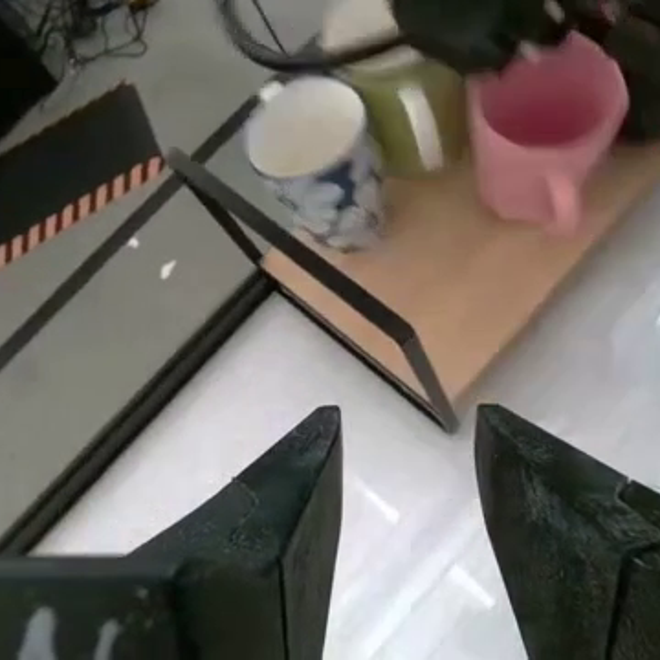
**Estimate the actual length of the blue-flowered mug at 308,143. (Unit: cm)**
11.7 cm

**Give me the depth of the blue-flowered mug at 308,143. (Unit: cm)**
37.9 cm

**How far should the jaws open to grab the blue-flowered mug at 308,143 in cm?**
7.4 cm

